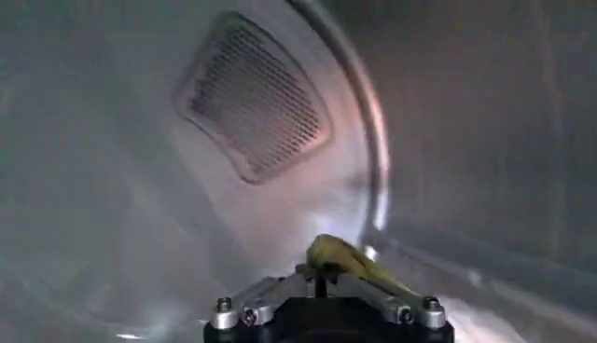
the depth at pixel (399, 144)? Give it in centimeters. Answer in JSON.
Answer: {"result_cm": 45.5}
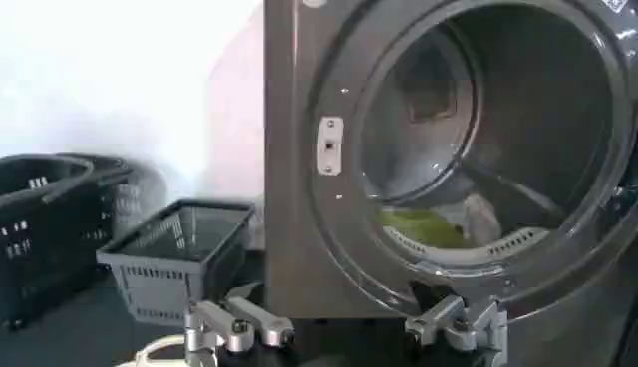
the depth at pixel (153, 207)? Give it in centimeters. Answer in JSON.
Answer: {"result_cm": 68.5}
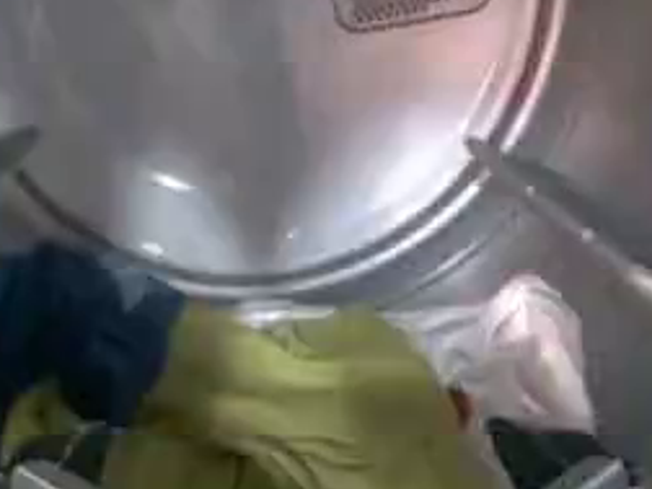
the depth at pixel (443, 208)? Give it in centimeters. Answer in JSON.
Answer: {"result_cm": 95.5}
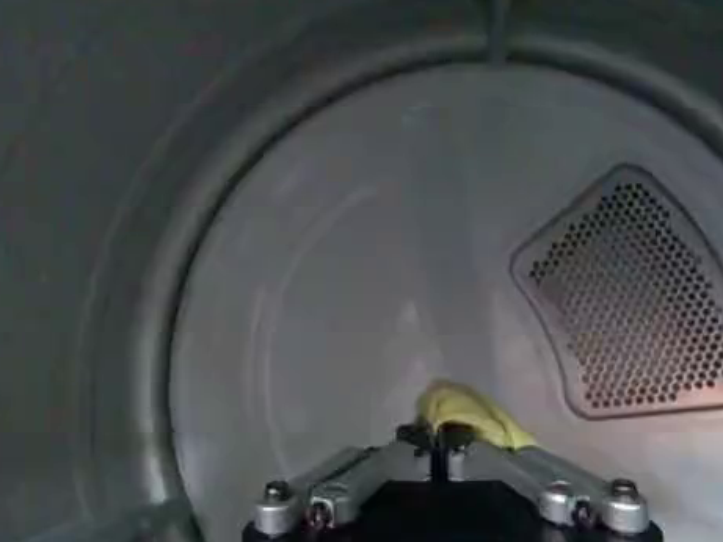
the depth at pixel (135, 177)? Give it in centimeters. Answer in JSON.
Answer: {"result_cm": 47.2}
